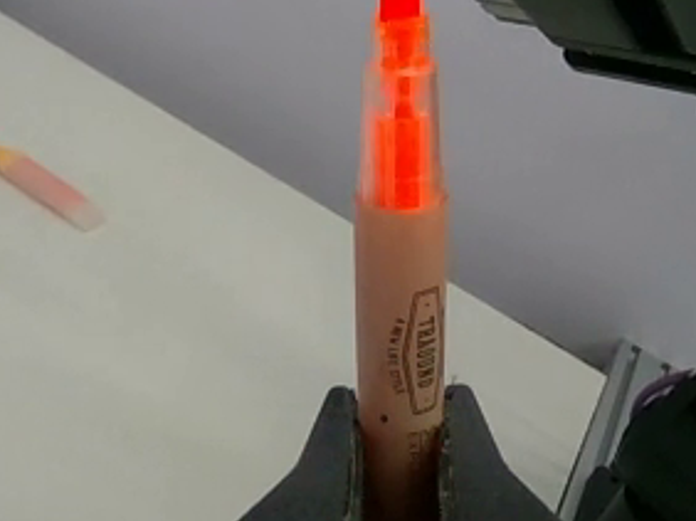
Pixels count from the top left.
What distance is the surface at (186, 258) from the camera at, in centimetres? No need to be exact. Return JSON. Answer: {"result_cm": 69}
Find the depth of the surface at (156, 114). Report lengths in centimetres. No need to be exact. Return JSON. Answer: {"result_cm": 85}
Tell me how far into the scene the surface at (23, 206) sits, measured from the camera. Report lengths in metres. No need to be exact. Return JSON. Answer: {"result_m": 0.67}
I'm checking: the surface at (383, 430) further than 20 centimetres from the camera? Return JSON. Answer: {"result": false}
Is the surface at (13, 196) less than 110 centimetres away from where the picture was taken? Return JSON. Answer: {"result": true}
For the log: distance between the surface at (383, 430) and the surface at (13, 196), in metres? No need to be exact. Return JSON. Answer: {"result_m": 0.60}
